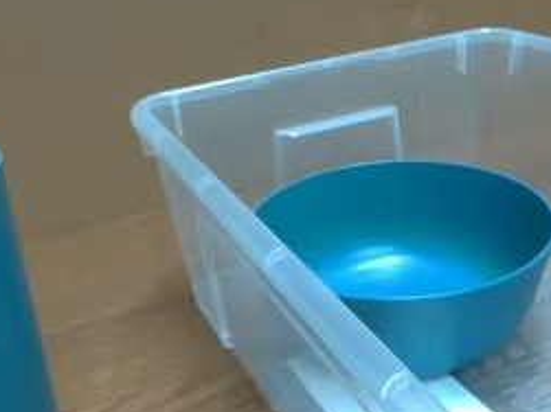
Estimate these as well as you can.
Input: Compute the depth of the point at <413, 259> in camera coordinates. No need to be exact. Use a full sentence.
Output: From the lens, the point at <413, 259> is about 18 inches away.
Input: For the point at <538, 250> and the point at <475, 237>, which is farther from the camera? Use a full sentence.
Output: Between the point at <538, 250> and the point at <475, 237>, the one lying at greater depth is the point at <475, 237>.
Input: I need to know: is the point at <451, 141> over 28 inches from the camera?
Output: No.
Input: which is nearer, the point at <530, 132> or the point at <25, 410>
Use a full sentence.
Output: Of the point at <530, 132> and the point at <25, 410>, nearest the camera position is the point at <25, 410>.
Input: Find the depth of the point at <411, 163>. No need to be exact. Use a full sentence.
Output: Along the camera's viewing axis, the point at <411, 163> is 18 inches out.
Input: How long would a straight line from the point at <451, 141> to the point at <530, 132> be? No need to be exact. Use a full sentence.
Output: distance from the point at <451, 141> to the point at <530, 132> is roughly 2 inches
